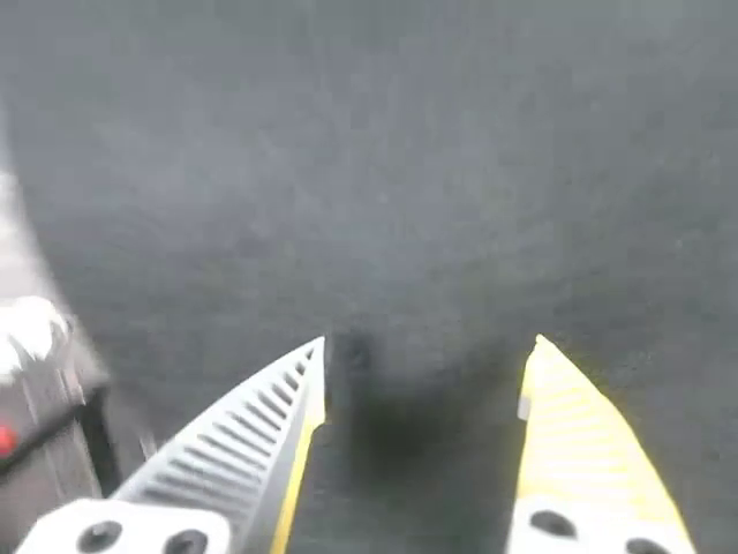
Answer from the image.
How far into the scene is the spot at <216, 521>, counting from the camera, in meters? About 0.072 meters
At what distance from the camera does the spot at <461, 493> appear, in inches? About 6.4 inches
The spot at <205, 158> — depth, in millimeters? About 141 millimeters
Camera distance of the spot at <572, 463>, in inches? About 3.4 inches
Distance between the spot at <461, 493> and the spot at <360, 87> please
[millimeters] About 124 millimeters
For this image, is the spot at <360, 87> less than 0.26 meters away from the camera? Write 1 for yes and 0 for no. 1
